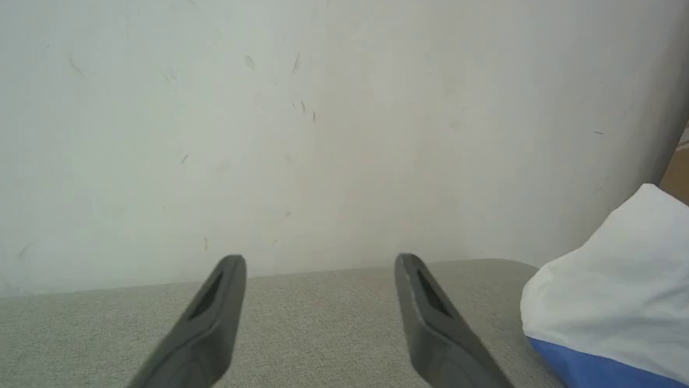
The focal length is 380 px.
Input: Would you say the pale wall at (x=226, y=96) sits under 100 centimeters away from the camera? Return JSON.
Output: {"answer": true}
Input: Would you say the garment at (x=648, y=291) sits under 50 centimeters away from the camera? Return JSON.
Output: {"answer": true}
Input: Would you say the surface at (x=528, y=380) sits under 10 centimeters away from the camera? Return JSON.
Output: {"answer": false}
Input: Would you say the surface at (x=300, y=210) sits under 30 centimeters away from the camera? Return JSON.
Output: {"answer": false}
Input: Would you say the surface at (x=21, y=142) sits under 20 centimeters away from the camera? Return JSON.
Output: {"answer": false}
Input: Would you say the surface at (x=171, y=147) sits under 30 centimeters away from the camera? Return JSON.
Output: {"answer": false}
